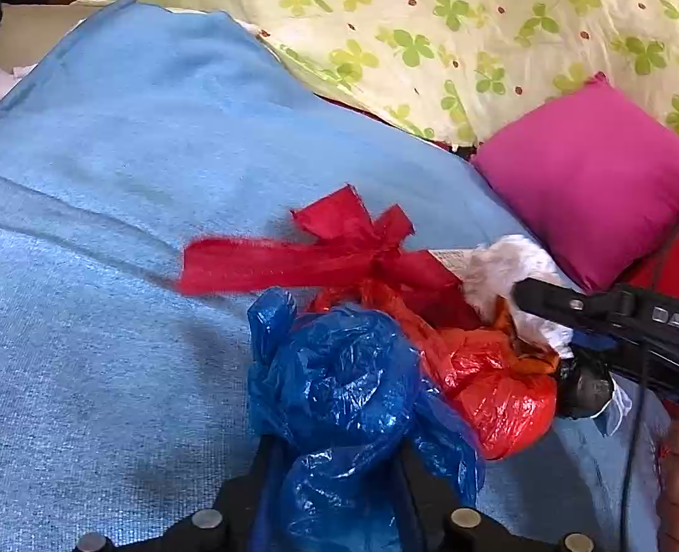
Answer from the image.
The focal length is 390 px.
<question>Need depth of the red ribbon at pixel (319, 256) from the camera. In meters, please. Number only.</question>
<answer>0.184</answer>
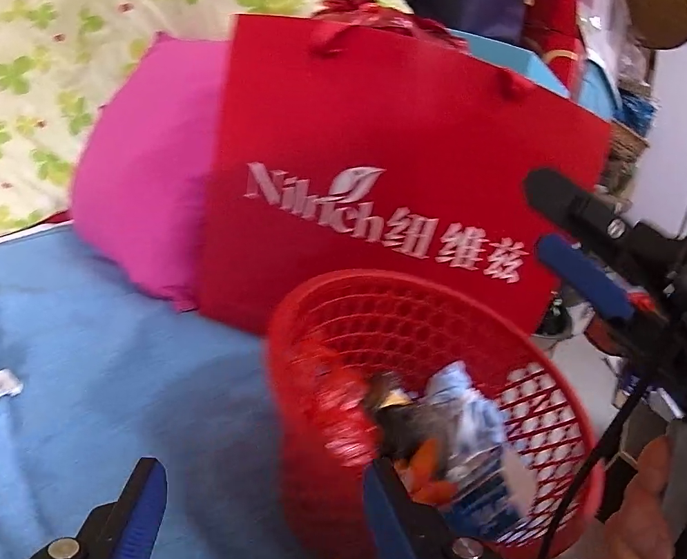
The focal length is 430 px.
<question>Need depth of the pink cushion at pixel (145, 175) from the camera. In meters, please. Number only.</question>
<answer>0.445</answer>
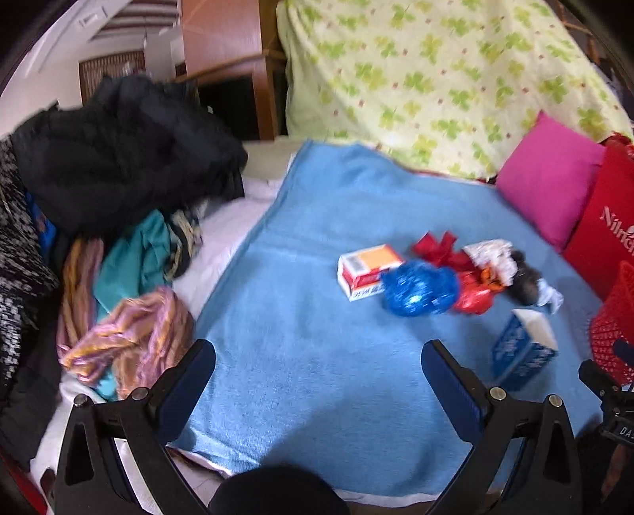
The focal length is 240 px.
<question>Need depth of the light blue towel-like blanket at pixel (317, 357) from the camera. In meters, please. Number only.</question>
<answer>0.258</answer>
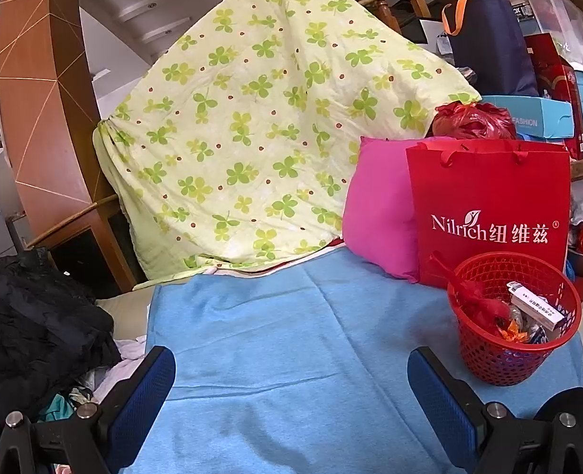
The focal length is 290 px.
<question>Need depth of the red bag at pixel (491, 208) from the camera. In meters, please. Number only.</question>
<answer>0.431</answer>
